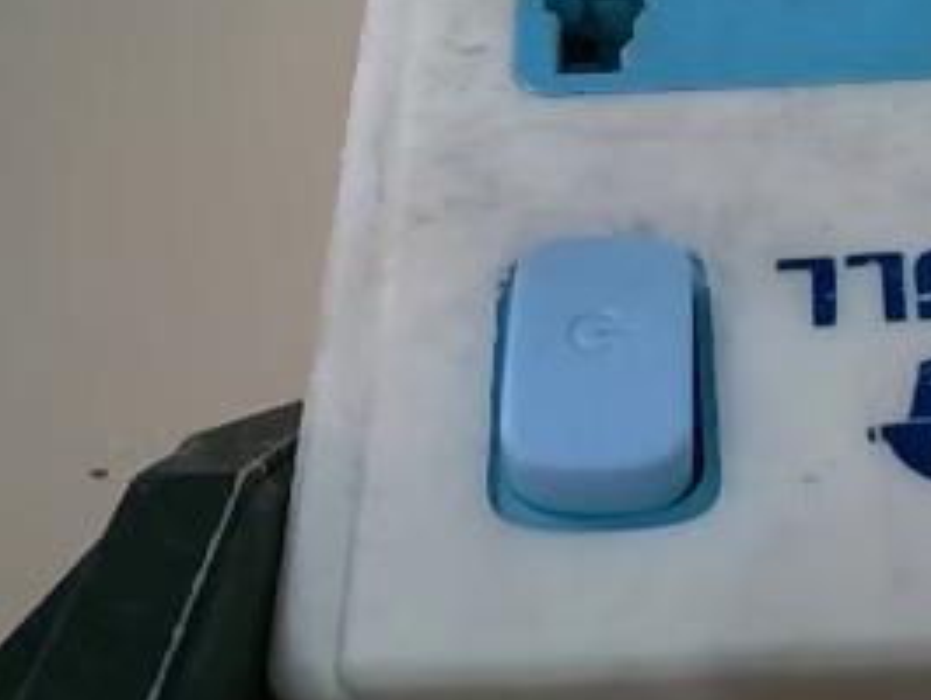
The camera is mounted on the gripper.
camera range to the blue switch (millimetres) ... 76
true width of the blue switch (millimetres) ... 11
